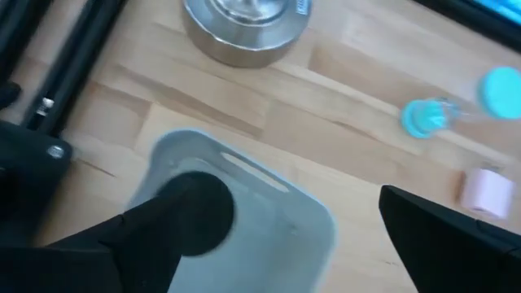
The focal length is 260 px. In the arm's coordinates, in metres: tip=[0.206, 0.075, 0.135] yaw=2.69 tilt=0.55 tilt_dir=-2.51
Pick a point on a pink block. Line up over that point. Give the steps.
Pink block: at (489, 188)
Spot straight below the gripper: (230, 189)
Gap right in the picture ~ 0.278 m
Gap up in the picture ~ -0.001 m
Picture right, in the arm's axes = (cos(yaw), sin(yaw)) = (cos(2.69), sin(2.69)) = (-0.900, 0.436)
Picture up, in the arm's axes = (-sin(yaw), cos(yaw)) = (-0.436, -0.900)
Move = gap right * picture right + gap up * picture up = 0.278 * (-0.900, 0.436) + (-0.001) * (-0.436, -0.900) = (-0.250, 0.122) m
Goal = tip + move = (0.206, 0.075) + (-0.250, 0.122) = (-0.044, 0.197) m
Length of the move = sqrt((-0.250)**2 + 0.122**2) = 0.278 m
Lined up to begin with (within 0.02 m)? 0.278 >= 0.02, so no
